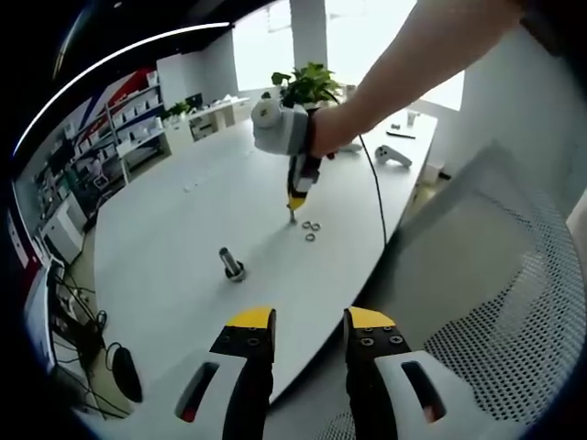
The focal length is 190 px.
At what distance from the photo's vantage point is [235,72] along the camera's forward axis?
299.1 cm

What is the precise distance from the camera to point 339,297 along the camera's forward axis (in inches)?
10.97

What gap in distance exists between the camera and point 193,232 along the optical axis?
0.40m

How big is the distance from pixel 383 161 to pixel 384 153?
2.8 centimetres

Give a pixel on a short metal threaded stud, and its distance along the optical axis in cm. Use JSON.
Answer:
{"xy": [231, 263], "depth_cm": 28.2}

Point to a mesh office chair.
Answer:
(495, 302)

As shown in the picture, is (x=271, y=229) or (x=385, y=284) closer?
(x=385, y=284)

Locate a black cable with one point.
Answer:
(378, 191)

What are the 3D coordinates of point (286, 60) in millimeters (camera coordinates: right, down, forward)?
(-340, -2700, 2347)

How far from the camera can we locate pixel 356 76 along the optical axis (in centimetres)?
189.8

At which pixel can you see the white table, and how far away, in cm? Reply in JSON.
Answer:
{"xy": [174, 238], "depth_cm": 38.8}

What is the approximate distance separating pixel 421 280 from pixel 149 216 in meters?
0.71

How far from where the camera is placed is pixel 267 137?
231mm

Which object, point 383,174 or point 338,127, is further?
point 383,174

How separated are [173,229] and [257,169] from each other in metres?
0.32

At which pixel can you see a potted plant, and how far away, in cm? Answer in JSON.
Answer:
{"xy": [307, 84], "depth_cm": 77.7}

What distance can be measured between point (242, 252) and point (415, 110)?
2.38m

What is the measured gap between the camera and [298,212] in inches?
16.75

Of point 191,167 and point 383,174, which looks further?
point 191,167

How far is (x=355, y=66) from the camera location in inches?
71.30

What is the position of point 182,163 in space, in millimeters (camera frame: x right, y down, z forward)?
(-577, -279, 737)

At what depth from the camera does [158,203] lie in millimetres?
514
